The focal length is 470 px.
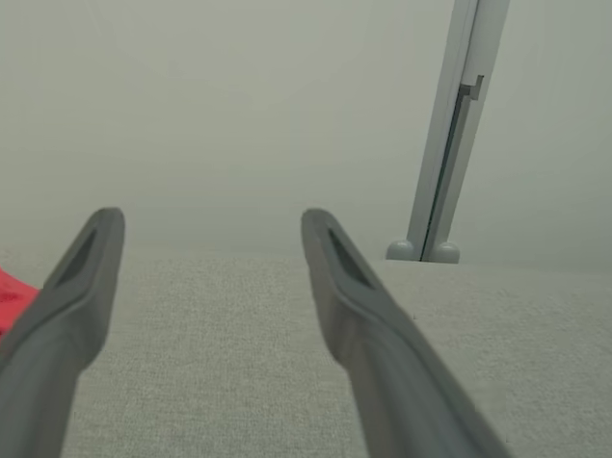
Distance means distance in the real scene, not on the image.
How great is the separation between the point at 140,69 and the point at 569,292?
561 millimetres

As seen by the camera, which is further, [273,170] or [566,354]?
[273,170]

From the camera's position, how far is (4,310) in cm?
27.0

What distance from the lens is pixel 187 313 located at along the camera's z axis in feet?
1.172

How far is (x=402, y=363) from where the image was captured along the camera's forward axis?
0.237 ft

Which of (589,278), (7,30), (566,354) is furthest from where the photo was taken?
(7,30)

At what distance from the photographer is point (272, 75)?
64.3 centimetres

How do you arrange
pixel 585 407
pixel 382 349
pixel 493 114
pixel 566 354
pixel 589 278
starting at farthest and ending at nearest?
pixel 493 114
pixel 589 278
pixel 566 354
pixel 585 407
pixel 382 349

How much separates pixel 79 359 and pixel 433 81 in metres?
0.670

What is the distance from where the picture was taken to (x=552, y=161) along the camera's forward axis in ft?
2.425

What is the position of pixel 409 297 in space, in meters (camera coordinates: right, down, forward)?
(0.084, 0.057, 0.415)

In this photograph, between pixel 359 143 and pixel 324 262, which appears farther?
pixel 359 143

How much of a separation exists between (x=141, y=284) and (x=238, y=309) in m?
0.089

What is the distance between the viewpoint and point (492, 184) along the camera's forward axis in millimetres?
750

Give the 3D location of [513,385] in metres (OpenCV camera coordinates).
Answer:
(0.129, 0.098, 0.327)

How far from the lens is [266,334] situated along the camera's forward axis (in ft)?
1.126

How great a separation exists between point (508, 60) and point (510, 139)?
114mm

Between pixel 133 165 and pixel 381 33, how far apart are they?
401 millimetres

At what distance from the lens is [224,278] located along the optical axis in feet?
1.354

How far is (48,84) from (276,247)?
424 mm

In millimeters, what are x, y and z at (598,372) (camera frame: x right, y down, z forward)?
(193, 95, 351)

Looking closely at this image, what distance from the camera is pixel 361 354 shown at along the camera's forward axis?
0.078 metres

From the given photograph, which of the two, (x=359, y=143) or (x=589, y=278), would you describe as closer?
(x=589, y=278)
